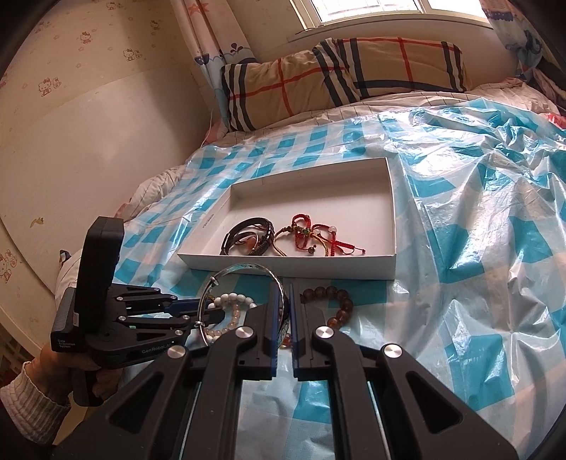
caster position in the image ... Not in frame.
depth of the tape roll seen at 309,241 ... Not in view.
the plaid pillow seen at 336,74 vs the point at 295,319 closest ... The point at 295,319.
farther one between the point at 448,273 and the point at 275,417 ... The point at 448,273.
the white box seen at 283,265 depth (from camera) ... 22 cm.
